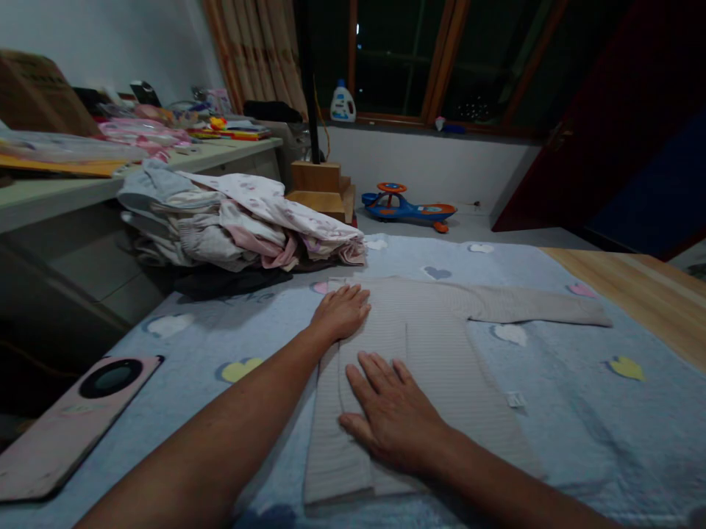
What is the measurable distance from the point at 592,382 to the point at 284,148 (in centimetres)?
157.4

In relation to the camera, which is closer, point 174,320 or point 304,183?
point 174,320

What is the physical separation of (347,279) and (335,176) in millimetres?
652

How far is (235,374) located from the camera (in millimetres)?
357

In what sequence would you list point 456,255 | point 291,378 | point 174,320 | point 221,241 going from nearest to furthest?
point 291,378 → point 221,241 → point 174,320 → point 456,255

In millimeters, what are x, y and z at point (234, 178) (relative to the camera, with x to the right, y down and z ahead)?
(-233, -226, 479)

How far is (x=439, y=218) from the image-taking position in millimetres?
1916

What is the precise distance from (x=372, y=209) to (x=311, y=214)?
4.992ft

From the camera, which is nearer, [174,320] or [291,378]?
[291,378]

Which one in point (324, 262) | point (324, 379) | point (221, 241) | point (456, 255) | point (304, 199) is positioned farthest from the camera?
point (304, 199)

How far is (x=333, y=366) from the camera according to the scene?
0.351 metres

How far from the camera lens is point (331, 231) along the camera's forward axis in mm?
517

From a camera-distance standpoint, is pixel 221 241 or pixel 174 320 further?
pixel 174 320

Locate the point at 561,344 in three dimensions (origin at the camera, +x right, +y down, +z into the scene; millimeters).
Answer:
(361, 186, 360)

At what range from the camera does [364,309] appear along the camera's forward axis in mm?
430

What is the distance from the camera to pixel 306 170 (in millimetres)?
896

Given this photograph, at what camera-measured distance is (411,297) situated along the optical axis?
0.487 m

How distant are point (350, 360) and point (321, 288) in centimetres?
21.5

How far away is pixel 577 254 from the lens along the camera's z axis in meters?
0.658

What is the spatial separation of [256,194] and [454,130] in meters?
2.074

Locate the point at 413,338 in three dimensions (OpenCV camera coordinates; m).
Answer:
(0.107, 0.173, 0.397)

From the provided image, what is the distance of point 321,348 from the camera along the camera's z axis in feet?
1.155

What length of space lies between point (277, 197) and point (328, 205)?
1.328 ft
